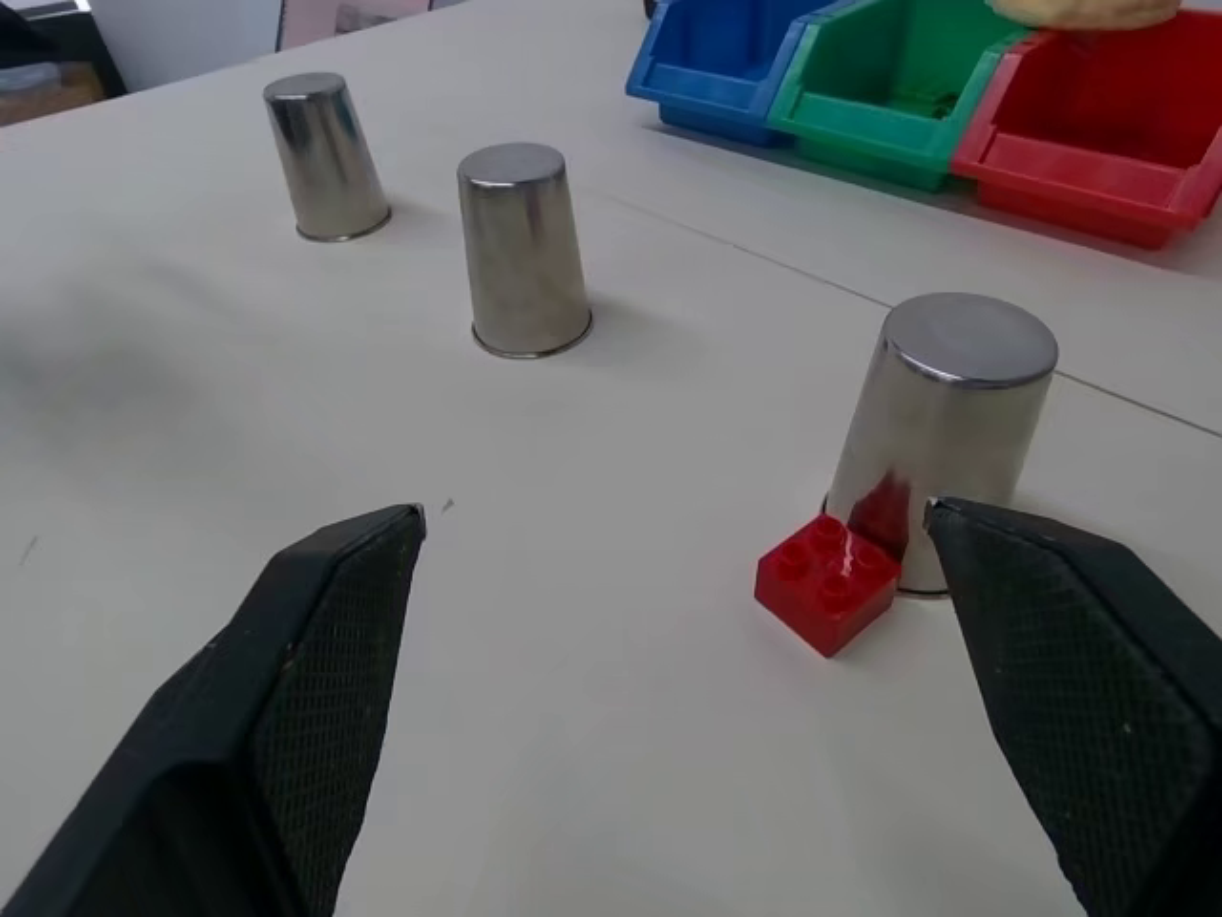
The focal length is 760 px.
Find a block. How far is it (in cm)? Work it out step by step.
Position in the image: (825, 581)
Opposite edges: (783, 543), (872, 620)
Size in the image = √((872 − 783)² + (620 − 543)²) = 118 px
True size ≈ 3.4 cm
Depth = focal length × true size / size in the image = 760 × 3.4 / 118 = 21.9 cm
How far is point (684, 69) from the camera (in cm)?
48.1
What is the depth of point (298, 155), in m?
0.409
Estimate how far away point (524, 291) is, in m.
0.316
